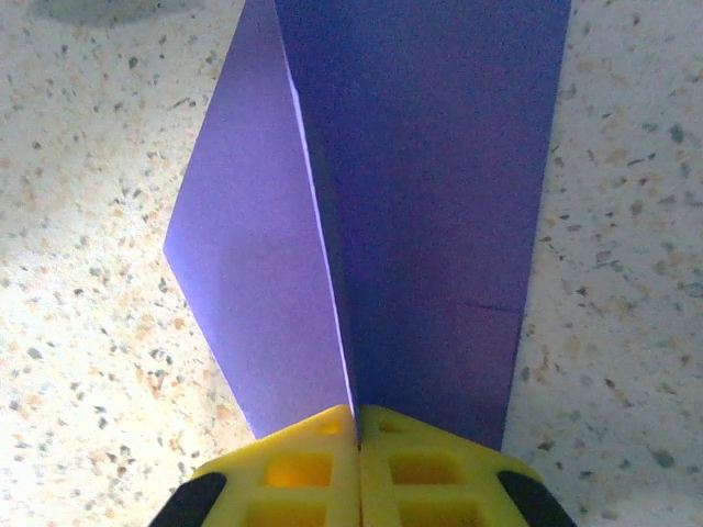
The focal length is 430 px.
what is distance of the spot at pixel x=10, y=329 to the camera
Round it. -> 12 centimetres.
How far does the spot at pixel x=152, y=48 sit from the spot at pixel x=437, y=115? Round it. -> My estimate is 9 centimetres.
Tell me the distance from the viewpoint to the spot at pixel x=92, y=302. Round it. -> Around 12 centimetres.
is the spot at pixel x=152, y=48 nearer to camera compared to the spot at pixel x=444, y=245
(Y/N) -> N.
How far does the camera sit from the spot at pixel x=149, y=460? Round it. -> 10 centimetres.
How far would I have to move to get from the spot at pixel x=10, y=329 to the spot at pixel x=149, y=460 in a straight line? Round it. -> That's roughly 6 centimetres.
Estimate the camera's range to the spot at pixel x=453, y=369. Round it. -> I'd estimate 10 centimetres.
